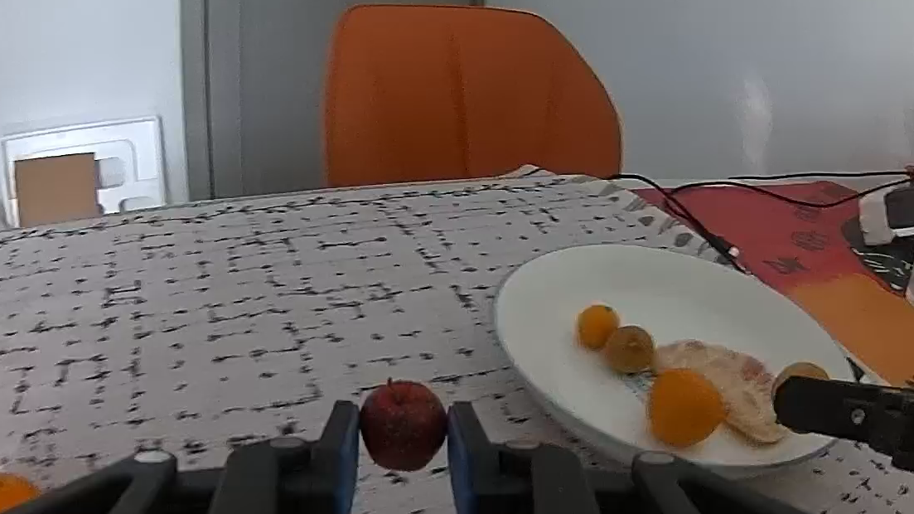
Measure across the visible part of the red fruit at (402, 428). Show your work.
Actual size ≈ 2.1 cm
Edge pixels: (399, 470), (406, 381)
Size in the image = √((406 − 399)² + (470 − 381)²) = 89 px
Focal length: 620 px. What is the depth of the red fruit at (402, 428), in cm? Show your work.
Depth = focal length × actual size / size in the image = 620 × 2.1 / 89 = 14.6 cm
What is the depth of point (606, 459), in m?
0.27
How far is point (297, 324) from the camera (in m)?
0.35
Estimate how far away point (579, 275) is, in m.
0.37
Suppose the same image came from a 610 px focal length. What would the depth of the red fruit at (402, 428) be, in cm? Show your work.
Depth = focal length × actual size / size in the image = 610 × 2.1 / 89 = 14.4 cm
